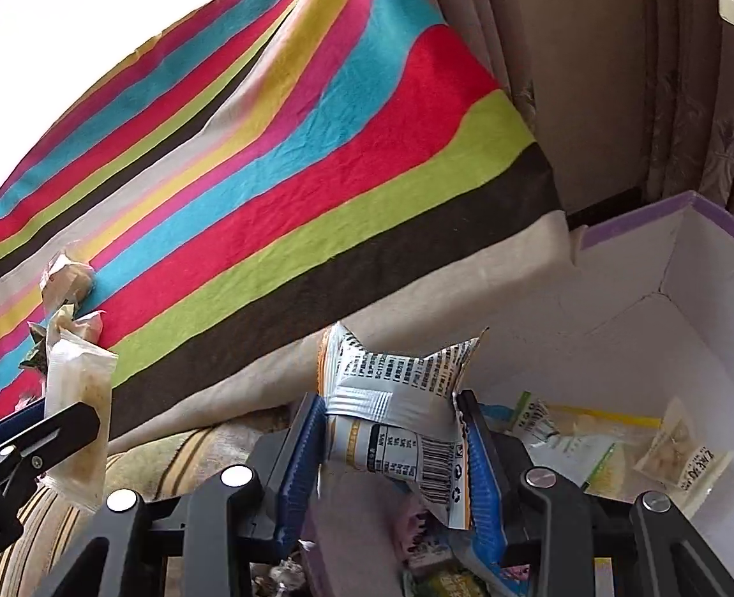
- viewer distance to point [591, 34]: 0.475 m
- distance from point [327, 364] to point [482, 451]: 0.055 m
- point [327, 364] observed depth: 0.121 m
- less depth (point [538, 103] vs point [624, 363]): point [624, 363]
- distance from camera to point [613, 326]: 0.275 m
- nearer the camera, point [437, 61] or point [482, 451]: point [482, 451]
